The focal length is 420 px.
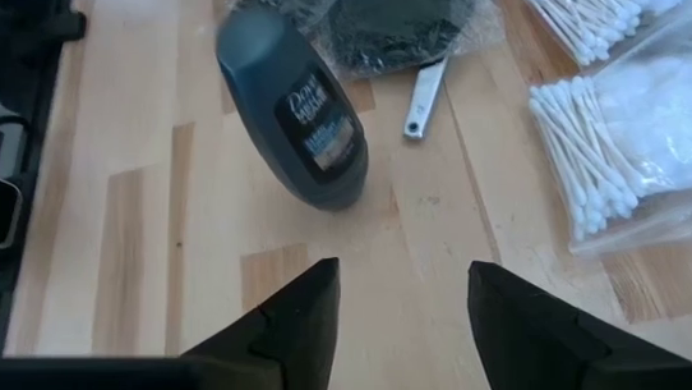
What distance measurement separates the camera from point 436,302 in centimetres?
19.6

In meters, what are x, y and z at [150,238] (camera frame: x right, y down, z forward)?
(-0.114, 0.026, 0.247)

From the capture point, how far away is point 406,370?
0.186 meters

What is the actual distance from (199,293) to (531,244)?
0.570 ft

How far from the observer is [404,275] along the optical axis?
8.06 inches

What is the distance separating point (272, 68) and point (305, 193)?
0.064 m

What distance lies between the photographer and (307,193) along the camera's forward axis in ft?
0.624

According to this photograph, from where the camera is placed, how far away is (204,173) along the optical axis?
25.8cm

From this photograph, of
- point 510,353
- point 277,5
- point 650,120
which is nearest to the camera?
point 510,353

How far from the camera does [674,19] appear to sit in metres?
0.193

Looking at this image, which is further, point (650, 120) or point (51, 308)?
point (51, 308)

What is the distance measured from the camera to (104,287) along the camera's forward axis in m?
0.240

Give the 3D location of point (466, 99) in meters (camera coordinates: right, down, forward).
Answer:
(0.071, -0.056, 0.240)

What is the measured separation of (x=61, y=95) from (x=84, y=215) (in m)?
0.112

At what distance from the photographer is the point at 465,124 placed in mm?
233

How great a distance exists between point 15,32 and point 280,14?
1.082 feet

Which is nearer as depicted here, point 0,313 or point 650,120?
point 650,120
